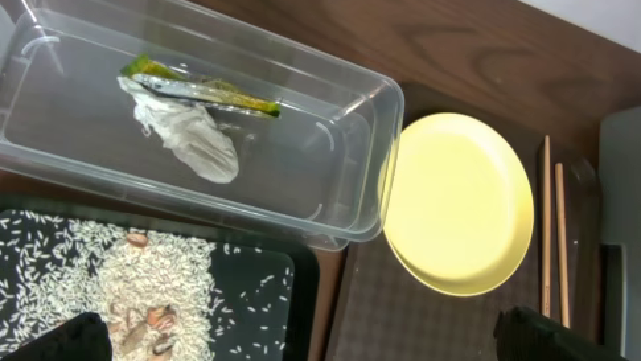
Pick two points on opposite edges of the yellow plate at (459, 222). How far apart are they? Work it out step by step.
Actual size ≈ 18.4 cm
Opposite edges: (446, 292), (478, 122)
Size in the image = √((478 - 446)² + (292 - 122)²) = 173 px
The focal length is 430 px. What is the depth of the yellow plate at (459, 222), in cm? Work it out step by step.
Depth = focal length × actual size / size in the image = 430 × 18.4 / 173 = 45.7 cm
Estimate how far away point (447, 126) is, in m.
0.46
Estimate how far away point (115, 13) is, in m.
0.35
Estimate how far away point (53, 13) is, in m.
0.36
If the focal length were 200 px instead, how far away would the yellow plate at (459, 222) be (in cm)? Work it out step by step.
Depth = focal length × actual size / size in the image = 200 × 18.4 / 173 = 21.3 cm
